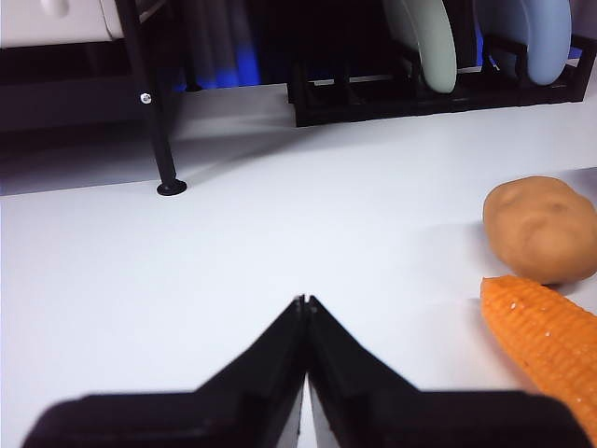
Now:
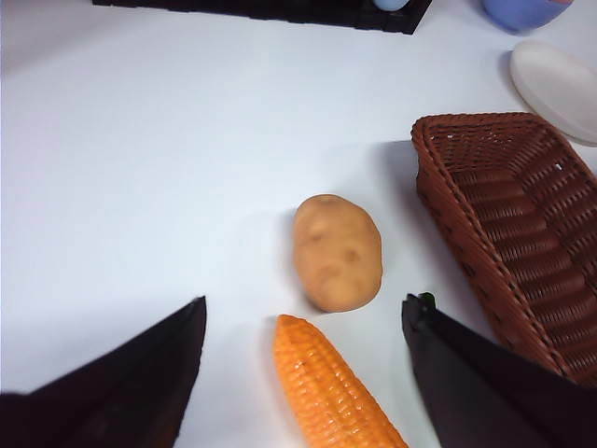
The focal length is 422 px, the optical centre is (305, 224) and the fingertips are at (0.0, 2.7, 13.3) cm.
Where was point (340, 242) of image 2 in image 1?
[539, 197]
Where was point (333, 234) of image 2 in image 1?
[529, 193]
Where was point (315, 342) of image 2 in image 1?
[531, 284]
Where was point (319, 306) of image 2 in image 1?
[530, 275]
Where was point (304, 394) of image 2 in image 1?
[529, 329]
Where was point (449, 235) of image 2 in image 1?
out of view
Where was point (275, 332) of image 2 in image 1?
[481, 292]
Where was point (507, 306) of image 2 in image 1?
out of view
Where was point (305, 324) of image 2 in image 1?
[515, 277]
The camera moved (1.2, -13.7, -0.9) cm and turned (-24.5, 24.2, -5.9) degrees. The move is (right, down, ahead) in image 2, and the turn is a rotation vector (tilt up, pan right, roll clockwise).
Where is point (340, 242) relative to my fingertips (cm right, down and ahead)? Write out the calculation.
In image 1: (539, 197)
Lens distortion: small
With the camera's turn undone = (539, 197) rotated by (24.5, -24.2, 5.9) degrees = (362, 30)
Shift in y = 30 - 242 = -212 px
Pixels from centre = 30 - 224 = -194 px
Depth = (focal length * move down - pixels from centre * move ahead) / shift = (422 * (-13.7) - (-194) * (-0.9)) / (-212) = (-5781.4 - 174.6) / (-212) = -5956 / (-212) = 28.1 cm
Right of the camera = (x - centre x) * depth / focal length = (340 - 305) * 28.1 / 422 = 2.3 cm
Down from the camera = (y - centre y) * depth / focal length = (242 - 224) * 28.1 / 422 = 1.2 cm
Offset = (right, down, depth) - fingertips = (2.3, 1.2, 28.1) - (0.0, 2.7, 13.3) = (2.3, -1.5, 14.8) cm
Would the fingertips close on that exact spot? no
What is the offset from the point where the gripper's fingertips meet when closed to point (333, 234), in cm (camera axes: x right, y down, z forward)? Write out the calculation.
In image 1: (529, 193)
Lens distortion: small
With the camera's turn undone = (529, 193) rotated by (24.5, -24.2, 5.9) degrees = (355, 23)
Shift in y = 23 - 234 = -211 px
Pixels from centre = 23 - 224 = -201 px
Depth = (focal length * move down - pixels from centre * move ahead) / shift = (422 * (-13.7) - (-201) * (-0.9)) / (-211) = (-5781.4 - 180.9) / (-211) = -5962.3 / (-211) = 28.3 cm
Right of the camera = (x - centre x) * depth / focal length = (333 - 305) * 28.3 / 422 = 1.9 cm
Down from the camera = (y - centre y) * depth / focal length = (234 - 224) * 28.3 / 422 = 0.7 cm
Offset = (right, down, depth) - fingertips = (1.9, 0.7, 28.3) - (0.0, 2.7, 13.3) = (1.9, -2.0, 15.0) cm
Would the fingertips close on that exact spot? no
